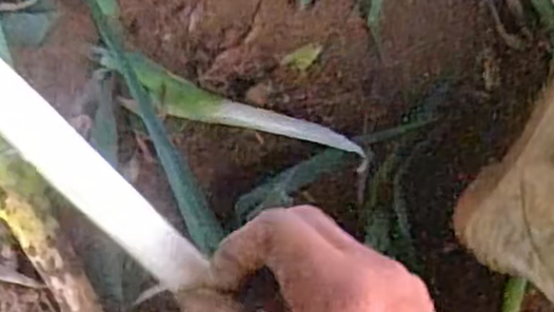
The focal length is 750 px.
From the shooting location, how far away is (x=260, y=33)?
86.2 cm

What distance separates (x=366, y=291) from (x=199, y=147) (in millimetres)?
532

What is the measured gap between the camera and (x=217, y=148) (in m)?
0.79

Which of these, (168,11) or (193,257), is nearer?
(193,257)

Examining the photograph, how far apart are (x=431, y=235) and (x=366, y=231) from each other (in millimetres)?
63

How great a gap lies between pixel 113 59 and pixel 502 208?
0.42 m

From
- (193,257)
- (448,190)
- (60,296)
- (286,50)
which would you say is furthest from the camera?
(286,50)

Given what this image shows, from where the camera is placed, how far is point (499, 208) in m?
0.71

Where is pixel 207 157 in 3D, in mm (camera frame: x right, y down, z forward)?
(-74, 2, 787)

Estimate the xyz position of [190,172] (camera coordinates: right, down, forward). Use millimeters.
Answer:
(-89, 17, 773)

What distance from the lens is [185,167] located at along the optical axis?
2.541ft

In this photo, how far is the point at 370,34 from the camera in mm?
877

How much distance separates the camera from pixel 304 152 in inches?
31.68

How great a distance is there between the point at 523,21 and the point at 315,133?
27.7 centimetres

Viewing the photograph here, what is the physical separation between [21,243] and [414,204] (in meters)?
0.39

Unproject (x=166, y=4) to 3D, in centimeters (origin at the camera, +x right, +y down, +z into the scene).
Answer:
(-12.8, -17.5, 86.7)

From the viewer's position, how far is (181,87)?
0.82m

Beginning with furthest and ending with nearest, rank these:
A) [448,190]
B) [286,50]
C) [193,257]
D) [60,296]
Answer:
[286,50] → [448,190] → [60,296] → [193,257]

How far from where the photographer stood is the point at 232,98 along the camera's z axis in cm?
82.4

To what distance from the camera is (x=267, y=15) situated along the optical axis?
874 mm

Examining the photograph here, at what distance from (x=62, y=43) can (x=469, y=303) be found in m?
0.49

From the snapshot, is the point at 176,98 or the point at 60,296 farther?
the point at 176,98

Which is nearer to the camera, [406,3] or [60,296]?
[60,296]
